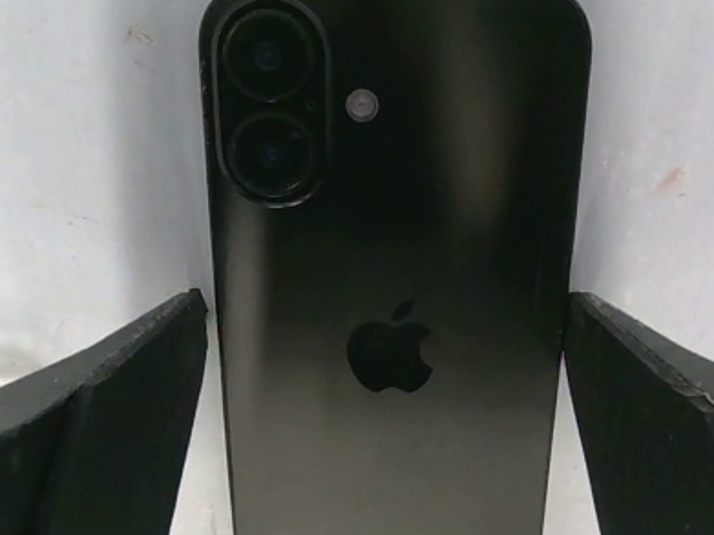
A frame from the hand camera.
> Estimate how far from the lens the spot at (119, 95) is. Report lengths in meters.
About 0.138 meters
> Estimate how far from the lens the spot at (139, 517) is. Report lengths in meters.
About 0.114 meters
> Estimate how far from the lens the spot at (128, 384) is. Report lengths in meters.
About 0.108 meters
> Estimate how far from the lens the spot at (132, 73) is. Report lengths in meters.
About 0.136 meters
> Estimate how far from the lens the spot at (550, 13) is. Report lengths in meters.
About 0.121 meters
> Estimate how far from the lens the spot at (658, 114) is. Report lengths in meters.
About 0.133 meters
